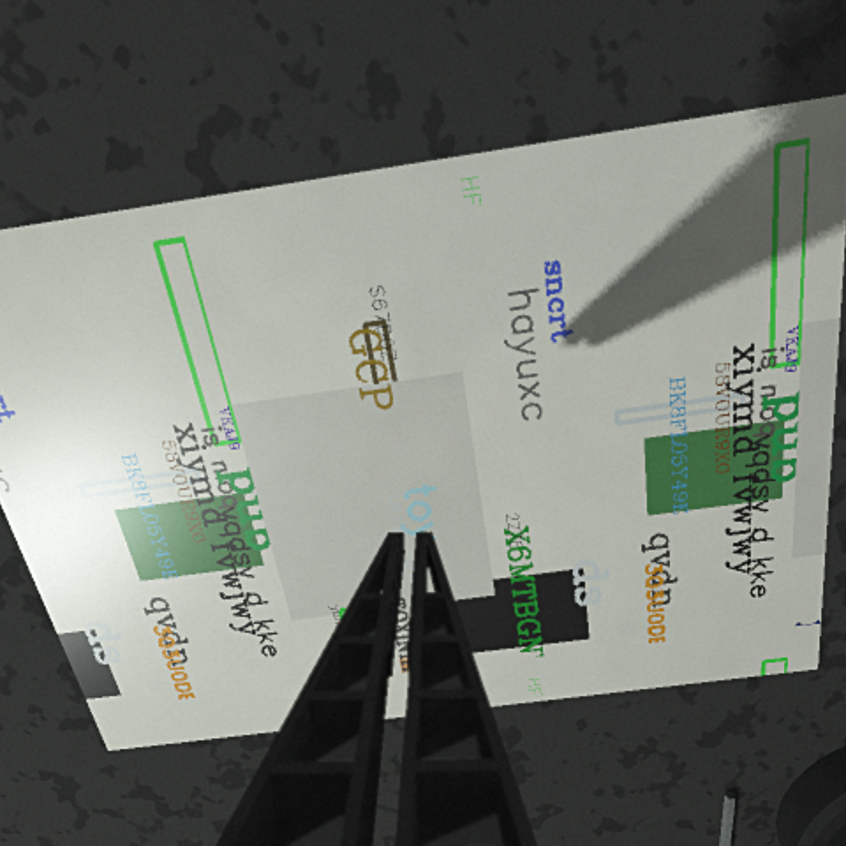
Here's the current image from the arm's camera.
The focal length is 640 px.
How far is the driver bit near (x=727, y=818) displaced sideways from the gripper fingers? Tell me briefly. Roughly 13.2cm to the right.
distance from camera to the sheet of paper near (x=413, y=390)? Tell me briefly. Somewhere near 21.8cm.
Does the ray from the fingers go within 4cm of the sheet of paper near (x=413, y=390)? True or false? true
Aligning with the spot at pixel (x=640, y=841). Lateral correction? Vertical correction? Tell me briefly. 9.8cm to the right and 19.6cm down, roughly.
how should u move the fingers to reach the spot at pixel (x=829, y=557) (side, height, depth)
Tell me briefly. Approximately 15.3cm to the right, 4.6cm down and 6.4cm forward.
